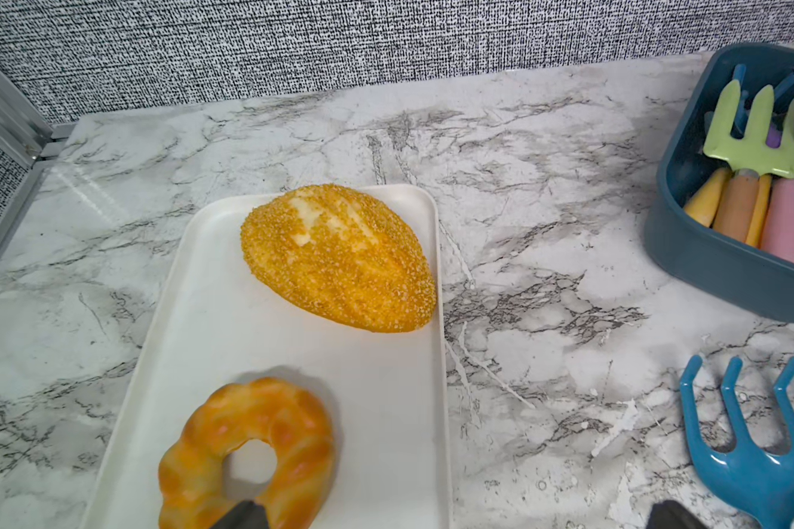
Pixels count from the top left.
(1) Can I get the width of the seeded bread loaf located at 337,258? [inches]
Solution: 3.5in
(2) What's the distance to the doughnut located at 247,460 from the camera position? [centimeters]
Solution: 25.5cm
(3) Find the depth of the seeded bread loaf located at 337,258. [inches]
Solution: 10.7in
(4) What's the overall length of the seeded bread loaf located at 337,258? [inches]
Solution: 6.2in
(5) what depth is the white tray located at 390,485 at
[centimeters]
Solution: 24.8cm
